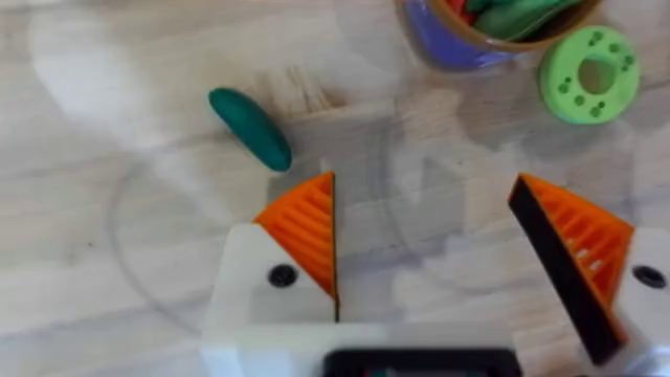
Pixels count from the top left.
Q: Can you tell if point (x=60, y=249) is more than 0.2 metres away from the camera? (Y/N)
A: Y
Q: What's the depth to point (x=162, y=145)? Measure in m.
A: Depth: 0.344 metres.
Q: what is distance of point (x=20, y=304) to the camera
Measure in m.
A: The depth is 0.329 metres.
Q: What depth would a depth sensor at the camera report for point (x=504, y=237)? Measure in m.
A: 0.372 metres or so.
Q: Length of the straight line joining point (x=162, y=145) and point (x=20, y=304)? Measure in m.
A: Close to 0.182 metres.
Q: Where along the depth axis is point (x=640, y=43), counting from the camera? Measure in m.
A: Maybe 0.394 metres.
Q: Looking at this photo, what's the depth of point (x=18, y=269)? Measure in m.
A: Close to 0.329 metres.
Q: How far off is point (x=535, y=345) from whoever took this picture? Measure in m.
A: Its depth is about 0.373 metres.
